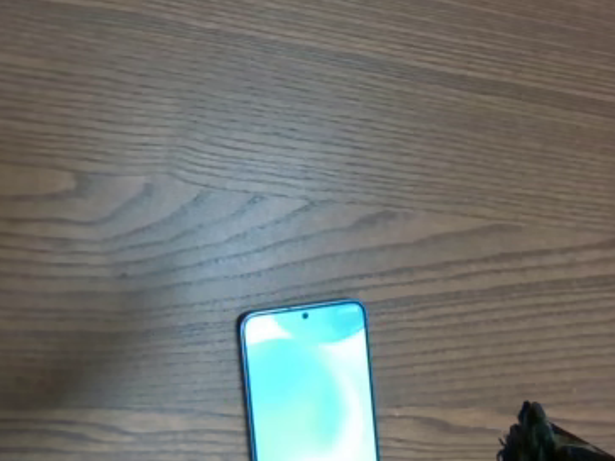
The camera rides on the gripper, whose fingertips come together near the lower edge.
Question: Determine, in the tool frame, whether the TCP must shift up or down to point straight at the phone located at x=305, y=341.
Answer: Down.

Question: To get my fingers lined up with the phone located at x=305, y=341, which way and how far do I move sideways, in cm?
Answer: 3.1 centimetres right.

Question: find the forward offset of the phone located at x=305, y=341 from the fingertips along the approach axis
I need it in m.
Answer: About 0.184 metres.

